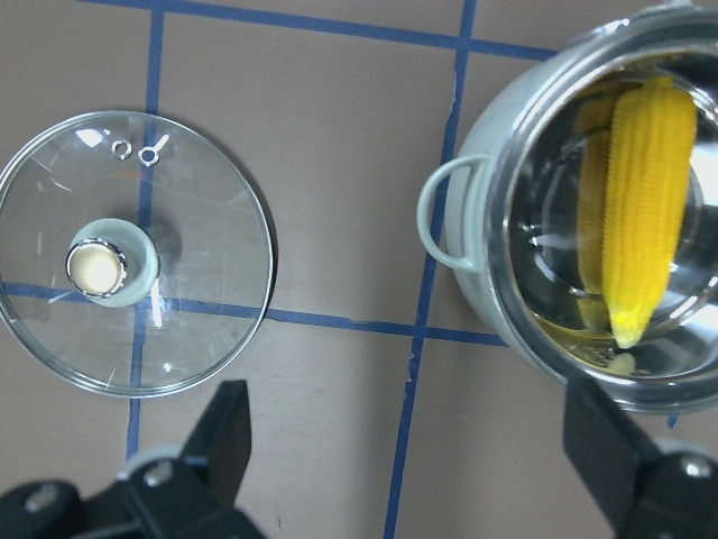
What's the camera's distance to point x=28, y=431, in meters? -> 0.463 m
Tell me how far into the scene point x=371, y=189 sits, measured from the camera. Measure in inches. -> 17.0 in
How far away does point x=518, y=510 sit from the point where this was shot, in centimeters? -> 48.1 cm
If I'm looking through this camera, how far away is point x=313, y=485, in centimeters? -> 47.4 cm
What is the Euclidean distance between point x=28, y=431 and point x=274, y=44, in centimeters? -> 39.6 cm
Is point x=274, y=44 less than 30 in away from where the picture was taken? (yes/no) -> yes
